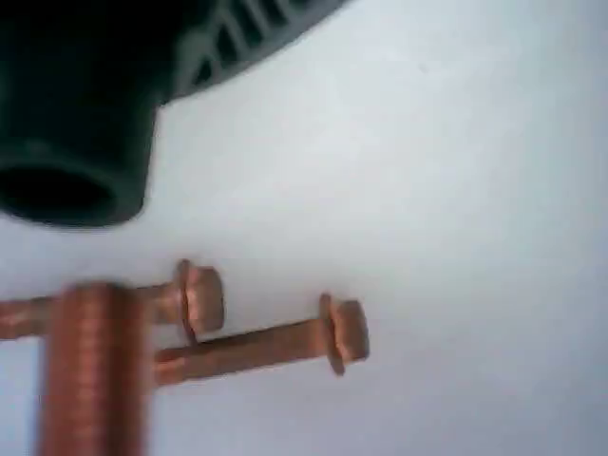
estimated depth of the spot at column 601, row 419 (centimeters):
19.8
